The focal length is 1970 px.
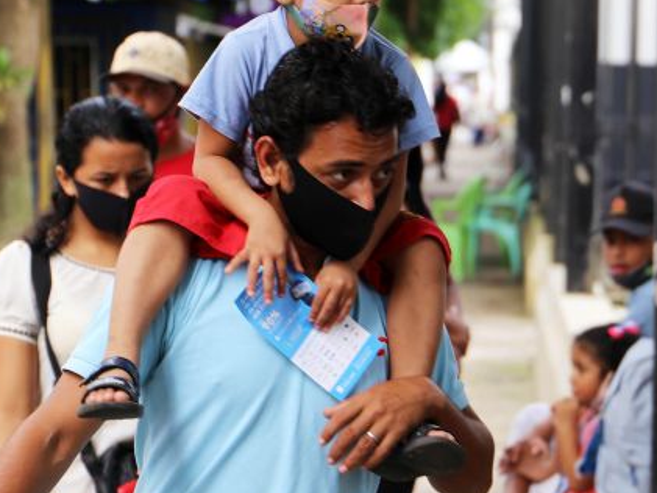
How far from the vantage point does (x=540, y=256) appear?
15026 millimetres

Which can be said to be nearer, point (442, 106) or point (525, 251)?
point (525, 251)

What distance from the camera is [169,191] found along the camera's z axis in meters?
3.02

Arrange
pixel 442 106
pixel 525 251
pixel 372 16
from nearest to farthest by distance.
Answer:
pixel 372 16 → pixel 525 251 → pixel 442 106

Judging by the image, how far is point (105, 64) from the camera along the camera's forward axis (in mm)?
22442

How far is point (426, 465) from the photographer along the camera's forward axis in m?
2.76

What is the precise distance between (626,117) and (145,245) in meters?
10.8

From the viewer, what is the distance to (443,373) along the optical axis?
3.04m

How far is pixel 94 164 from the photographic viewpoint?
15.0ft

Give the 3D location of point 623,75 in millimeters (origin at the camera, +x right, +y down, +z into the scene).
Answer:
(2308, -1338, 15354)

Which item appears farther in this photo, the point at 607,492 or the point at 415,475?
the point at 607,492

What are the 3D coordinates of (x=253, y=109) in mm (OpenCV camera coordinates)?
(-110, -200, 2898)

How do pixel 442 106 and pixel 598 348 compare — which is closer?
pixel 598 348

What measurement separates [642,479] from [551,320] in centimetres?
570

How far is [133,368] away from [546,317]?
30.4 feet

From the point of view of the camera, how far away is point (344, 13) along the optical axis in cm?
327

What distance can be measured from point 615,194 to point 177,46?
7.00 feet

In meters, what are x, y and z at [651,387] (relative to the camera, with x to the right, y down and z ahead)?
(0.93, 0.41, 5.65)

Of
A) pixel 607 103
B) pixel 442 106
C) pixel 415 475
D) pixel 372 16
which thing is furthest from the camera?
pixel 442 106

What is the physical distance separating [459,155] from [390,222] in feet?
178

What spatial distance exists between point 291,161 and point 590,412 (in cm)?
350

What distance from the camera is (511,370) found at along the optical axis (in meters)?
12.5

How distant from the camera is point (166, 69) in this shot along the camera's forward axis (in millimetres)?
5536
